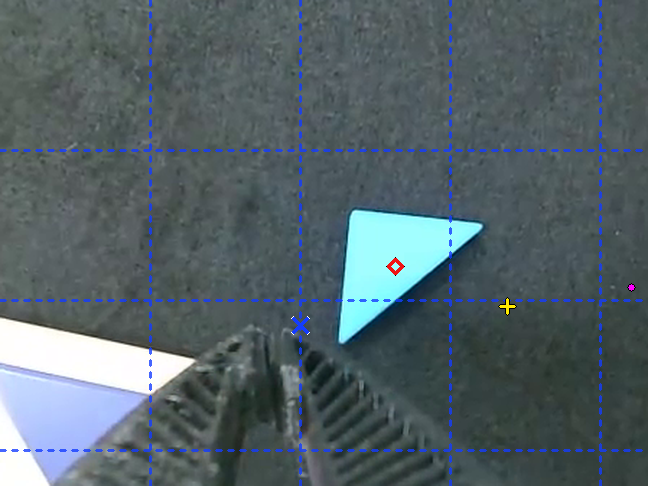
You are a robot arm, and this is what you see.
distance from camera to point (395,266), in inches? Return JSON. {"answer_in": 6.5}
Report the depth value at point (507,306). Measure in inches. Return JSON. {"answer_in": 6.9}
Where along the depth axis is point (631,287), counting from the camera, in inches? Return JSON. {"answer_in": 7.0}
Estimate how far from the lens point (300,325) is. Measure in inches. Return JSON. {"answer_in": 6.7}
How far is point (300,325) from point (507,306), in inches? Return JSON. {"answer_in": 2.2}
